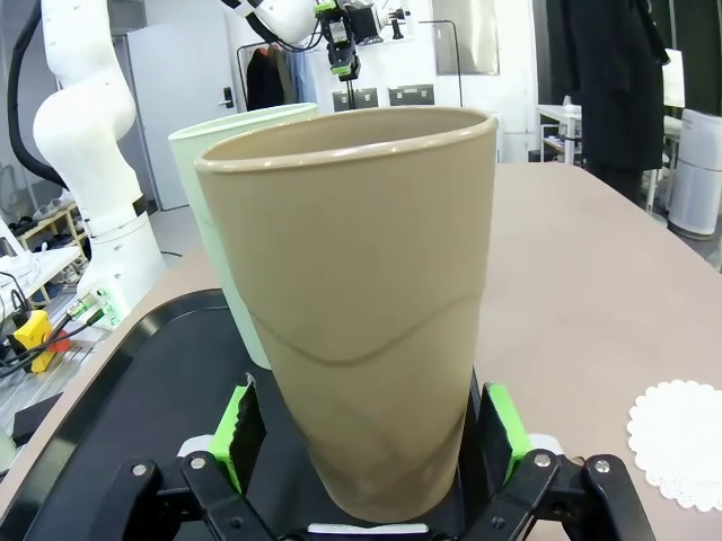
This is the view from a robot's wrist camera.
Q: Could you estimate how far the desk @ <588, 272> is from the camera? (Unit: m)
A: Roughly 0.329 m.
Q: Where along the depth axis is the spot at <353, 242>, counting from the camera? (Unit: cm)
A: Roughly 8.3 cm.
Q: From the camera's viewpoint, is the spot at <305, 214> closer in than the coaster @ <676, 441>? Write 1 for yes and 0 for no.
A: 1
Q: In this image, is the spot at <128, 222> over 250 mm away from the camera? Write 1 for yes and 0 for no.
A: 1
